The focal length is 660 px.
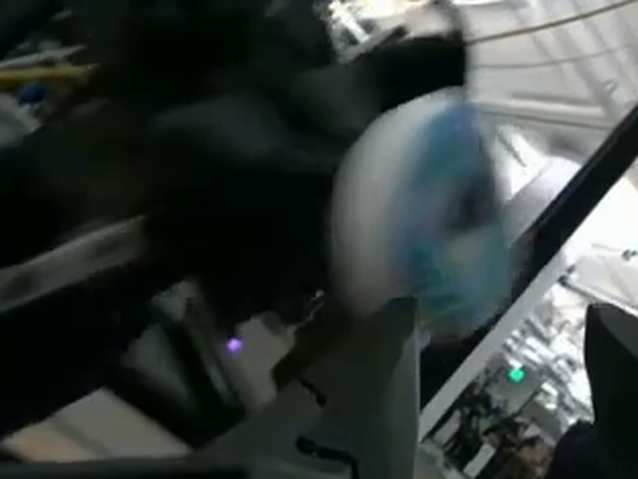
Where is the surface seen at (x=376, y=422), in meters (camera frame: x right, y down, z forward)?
(0.006, 0.019, 0.068)

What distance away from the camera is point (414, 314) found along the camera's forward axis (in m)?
0.099

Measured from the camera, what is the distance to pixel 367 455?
65mm

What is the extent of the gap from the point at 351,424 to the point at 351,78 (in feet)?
0.485

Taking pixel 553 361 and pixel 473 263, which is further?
pixel 553 361

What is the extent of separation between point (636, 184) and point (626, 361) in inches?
160.97

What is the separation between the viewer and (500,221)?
129 mm

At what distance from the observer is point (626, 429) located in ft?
0.277

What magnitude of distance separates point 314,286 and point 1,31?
0.890 m

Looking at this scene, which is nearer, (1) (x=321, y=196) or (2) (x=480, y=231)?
(2) (x=480, y=231)

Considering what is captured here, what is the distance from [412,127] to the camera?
0.120 meters

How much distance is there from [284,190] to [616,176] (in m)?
0.608

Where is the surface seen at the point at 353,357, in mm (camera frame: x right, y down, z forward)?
(5, 15, 83)

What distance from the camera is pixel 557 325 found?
13.973 ft

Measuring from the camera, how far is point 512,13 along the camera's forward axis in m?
3.409

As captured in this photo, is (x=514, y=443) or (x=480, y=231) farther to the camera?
(x=514, y=443)

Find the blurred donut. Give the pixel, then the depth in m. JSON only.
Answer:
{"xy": [420, 219], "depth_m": 0.119}

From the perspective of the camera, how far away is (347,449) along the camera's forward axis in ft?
0.203
